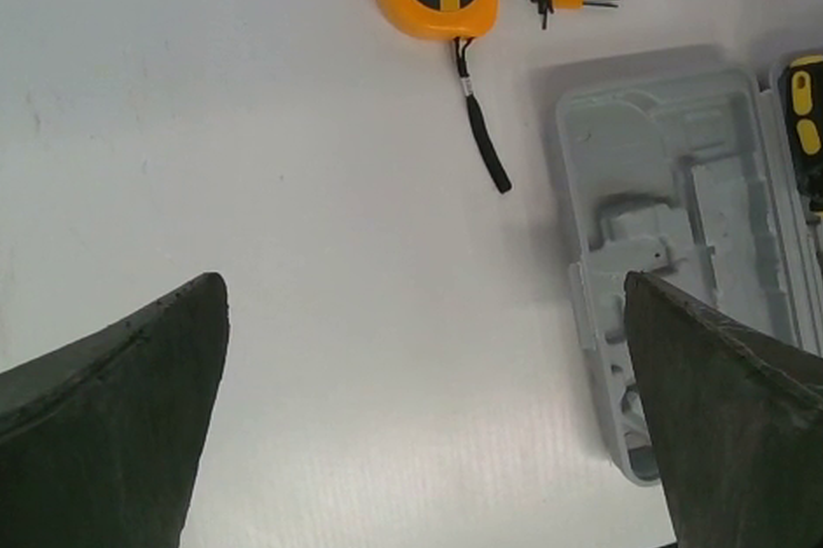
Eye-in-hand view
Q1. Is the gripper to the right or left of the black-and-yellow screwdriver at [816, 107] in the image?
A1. left

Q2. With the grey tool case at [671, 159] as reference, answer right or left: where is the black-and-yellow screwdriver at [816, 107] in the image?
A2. right

